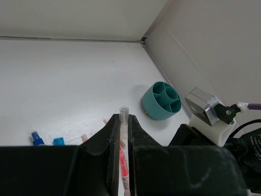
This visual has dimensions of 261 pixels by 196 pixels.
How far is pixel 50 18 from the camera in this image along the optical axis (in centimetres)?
55.7

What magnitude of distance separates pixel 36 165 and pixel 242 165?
0.295 m

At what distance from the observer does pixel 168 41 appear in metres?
0.888

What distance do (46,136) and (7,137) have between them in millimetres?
85

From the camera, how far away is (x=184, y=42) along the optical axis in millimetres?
823

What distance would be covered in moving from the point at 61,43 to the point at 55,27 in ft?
0.198

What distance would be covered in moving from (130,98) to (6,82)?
417mm

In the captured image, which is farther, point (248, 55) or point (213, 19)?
point (213, 19)

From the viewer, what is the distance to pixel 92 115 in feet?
1.774

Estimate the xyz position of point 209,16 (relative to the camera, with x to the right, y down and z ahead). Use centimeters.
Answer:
(34.9, -37.9, 71.1)

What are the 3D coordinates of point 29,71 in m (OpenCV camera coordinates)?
(-0.327, -0.093, 0.507)

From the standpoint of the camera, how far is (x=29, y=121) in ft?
1.423

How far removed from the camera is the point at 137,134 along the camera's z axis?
0.309ft

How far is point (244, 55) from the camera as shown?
25.47 inches

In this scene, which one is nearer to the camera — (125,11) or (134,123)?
(134,123)

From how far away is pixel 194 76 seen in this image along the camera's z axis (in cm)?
82.1

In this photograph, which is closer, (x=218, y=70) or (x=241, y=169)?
(x=241, y=169)
